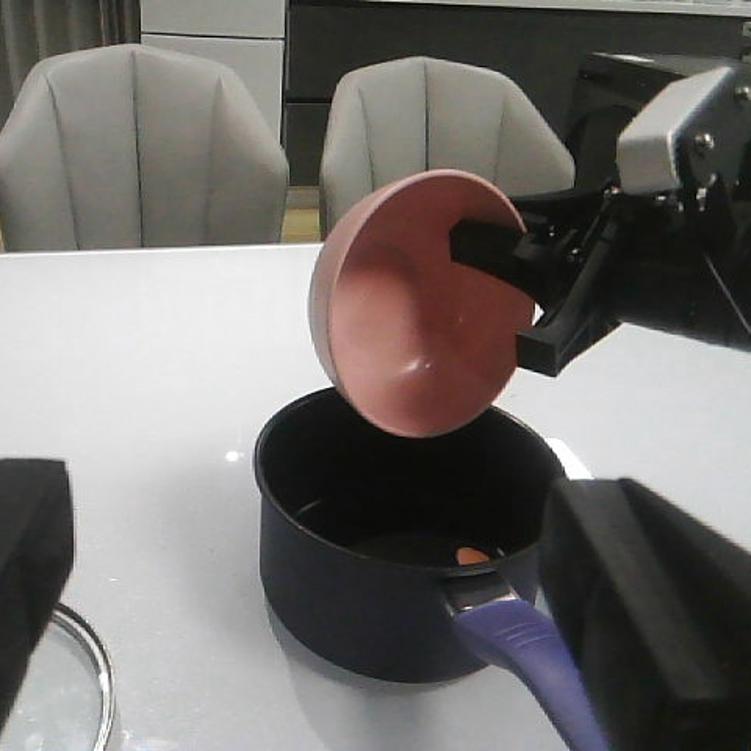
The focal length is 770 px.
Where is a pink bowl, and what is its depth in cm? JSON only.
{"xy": [413, 327], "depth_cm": 41.6}
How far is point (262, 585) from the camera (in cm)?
44.4
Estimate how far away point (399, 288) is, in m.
0.412
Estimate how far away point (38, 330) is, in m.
0.709
